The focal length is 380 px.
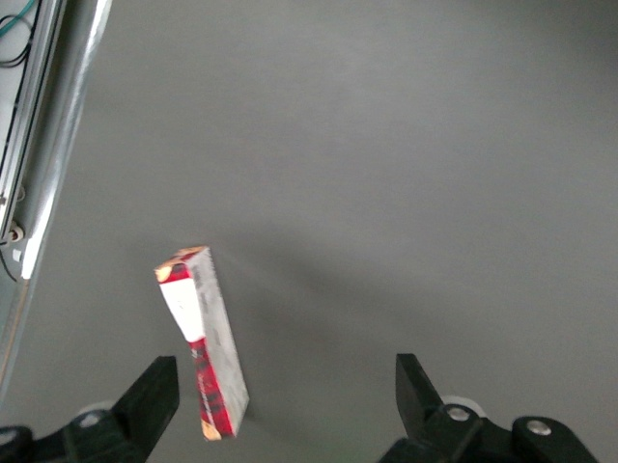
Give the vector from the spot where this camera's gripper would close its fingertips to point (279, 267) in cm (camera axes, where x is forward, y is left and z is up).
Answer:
(34.3, 3.1, 1.0)

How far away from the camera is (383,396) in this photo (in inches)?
21.00

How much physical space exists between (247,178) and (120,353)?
0.33 m

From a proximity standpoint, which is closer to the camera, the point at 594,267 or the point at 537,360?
the point at 594,267

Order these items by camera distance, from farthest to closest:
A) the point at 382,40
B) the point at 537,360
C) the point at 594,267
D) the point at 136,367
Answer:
the point at 136,367 > the point at 537,360 > the point at 594,267 > the point at 382,40

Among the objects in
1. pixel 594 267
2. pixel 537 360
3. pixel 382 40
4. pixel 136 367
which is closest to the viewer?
pixel 382 40

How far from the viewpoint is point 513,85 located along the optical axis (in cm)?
43.3

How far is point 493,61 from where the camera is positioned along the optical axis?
1.408ft

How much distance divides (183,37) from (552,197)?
492 millimetres

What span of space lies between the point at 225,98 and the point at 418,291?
1.151 feet

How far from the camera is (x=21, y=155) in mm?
481

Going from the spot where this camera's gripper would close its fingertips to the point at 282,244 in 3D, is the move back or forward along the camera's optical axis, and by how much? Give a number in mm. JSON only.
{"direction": "forward", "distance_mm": 336}

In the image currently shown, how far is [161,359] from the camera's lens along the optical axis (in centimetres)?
14.2

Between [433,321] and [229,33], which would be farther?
[433,321]

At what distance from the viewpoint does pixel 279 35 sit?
1.459 ft

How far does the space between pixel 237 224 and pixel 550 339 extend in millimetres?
442

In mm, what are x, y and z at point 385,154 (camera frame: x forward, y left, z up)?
(462, -91, 101)

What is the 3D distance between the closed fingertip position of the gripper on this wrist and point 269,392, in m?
0.43

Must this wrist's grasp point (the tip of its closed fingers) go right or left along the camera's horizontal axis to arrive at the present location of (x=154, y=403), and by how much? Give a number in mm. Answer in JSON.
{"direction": "left", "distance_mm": 41}

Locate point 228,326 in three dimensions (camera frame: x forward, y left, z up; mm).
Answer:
(528, 118, -127)

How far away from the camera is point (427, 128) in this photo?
1.482 feet

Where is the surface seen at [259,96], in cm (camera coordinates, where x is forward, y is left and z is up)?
(46.2, 6.5, 17.3)

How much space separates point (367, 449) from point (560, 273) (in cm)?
36.6

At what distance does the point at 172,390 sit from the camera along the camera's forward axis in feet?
0.47

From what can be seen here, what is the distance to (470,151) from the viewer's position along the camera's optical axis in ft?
1.48

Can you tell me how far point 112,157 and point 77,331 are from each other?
0.27 meters
